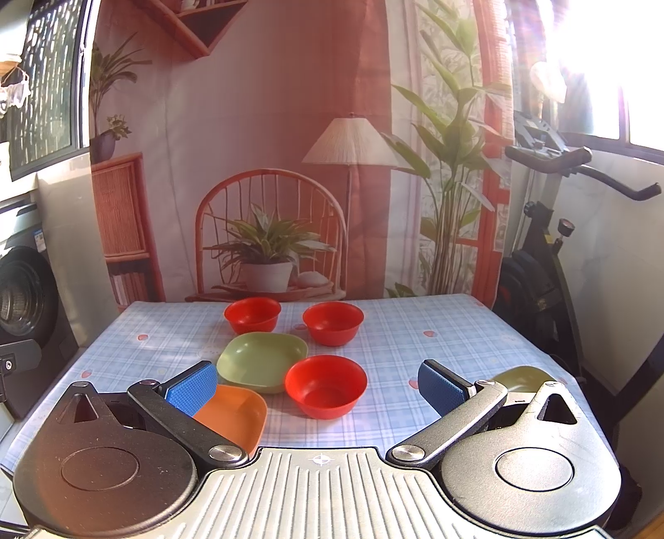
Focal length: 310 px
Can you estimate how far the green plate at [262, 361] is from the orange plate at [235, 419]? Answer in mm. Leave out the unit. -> 142
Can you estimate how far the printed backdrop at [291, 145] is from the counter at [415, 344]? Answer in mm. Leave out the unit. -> 547
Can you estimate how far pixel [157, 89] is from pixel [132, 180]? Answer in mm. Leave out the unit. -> 264
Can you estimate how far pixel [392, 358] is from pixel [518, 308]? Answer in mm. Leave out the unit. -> 648
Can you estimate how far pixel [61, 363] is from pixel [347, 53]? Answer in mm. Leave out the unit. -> 1803
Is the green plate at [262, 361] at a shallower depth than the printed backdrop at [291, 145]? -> yes
